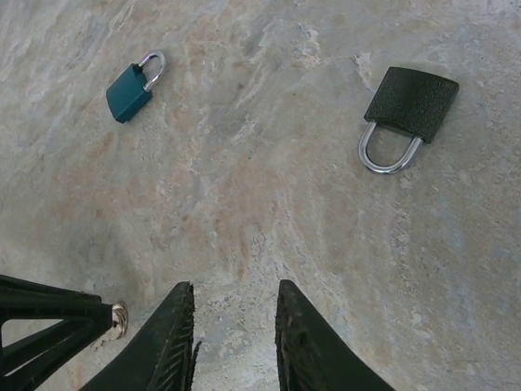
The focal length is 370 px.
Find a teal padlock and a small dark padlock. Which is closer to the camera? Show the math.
Teal padlock: at (128, 93), depth ≈ 28.7 cm
Small dark padlock: at (412, 100), depth ≈ 16.4 cm
Comparison: 16.4 < 28.7
Closer: small dark padlock
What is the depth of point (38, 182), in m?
0.36
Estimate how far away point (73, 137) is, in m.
0.34
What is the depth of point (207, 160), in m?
0.24
